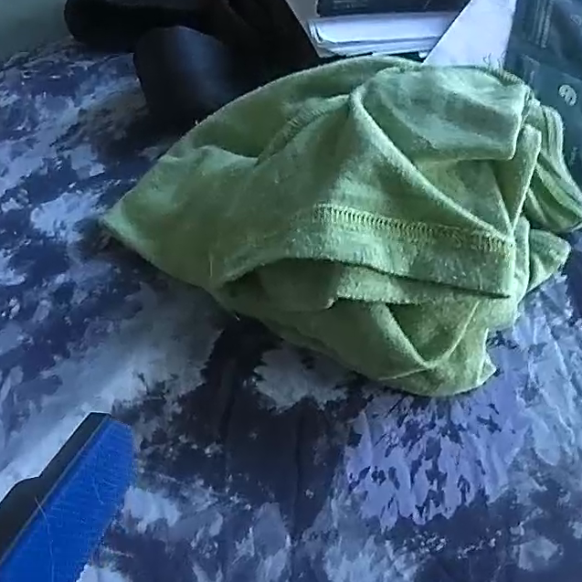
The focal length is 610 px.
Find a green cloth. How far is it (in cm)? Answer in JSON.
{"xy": [379, 209], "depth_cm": 22.8}
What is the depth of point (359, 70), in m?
0.289
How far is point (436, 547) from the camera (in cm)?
22.5
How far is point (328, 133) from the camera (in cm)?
24.2
